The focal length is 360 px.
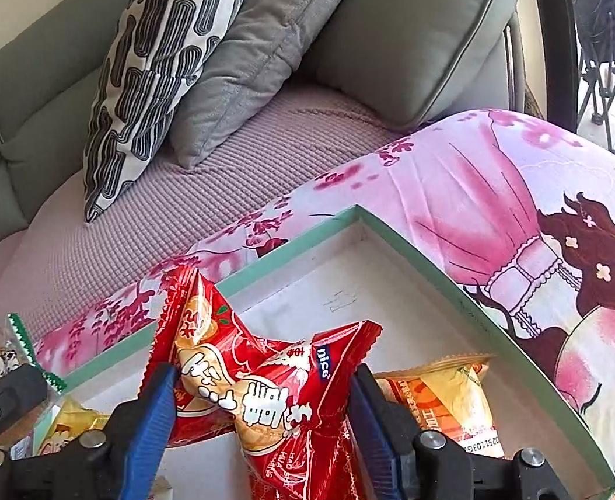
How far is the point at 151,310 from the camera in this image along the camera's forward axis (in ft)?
0.903

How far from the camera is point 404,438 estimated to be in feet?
0.250

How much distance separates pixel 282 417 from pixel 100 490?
0.059 meters

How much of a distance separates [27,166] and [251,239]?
2.635ft

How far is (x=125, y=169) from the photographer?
0.414 metres

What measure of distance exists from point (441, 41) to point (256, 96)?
237 mm

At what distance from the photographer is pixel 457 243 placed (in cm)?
23.0

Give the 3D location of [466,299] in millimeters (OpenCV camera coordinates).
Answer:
(82, 24, 170)

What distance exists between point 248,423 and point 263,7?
46.6cm

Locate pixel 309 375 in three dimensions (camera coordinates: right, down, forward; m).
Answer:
(0.001, 0.039, 0.107)

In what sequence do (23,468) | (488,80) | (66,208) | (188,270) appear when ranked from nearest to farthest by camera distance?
(23,468) → (188,270) → (488,80) → (66,208)

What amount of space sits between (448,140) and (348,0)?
252 millimetres

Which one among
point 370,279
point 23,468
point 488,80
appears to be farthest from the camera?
point 488,80

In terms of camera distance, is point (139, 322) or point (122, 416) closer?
point (122, 416)

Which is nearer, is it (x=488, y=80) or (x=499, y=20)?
(x=499, y=20)

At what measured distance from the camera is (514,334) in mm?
172

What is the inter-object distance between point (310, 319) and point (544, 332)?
0.476 feet

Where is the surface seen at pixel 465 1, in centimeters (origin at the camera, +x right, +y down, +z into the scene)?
(19.2, -28.5, 31.1)

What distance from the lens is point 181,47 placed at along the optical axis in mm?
339

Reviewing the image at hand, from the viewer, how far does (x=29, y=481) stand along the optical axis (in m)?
0.049

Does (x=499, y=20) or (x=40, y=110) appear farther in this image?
(x=40, y=110)

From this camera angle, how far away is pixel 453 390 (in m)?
0.125

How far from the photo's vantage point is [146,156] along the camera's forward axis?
0.420 m
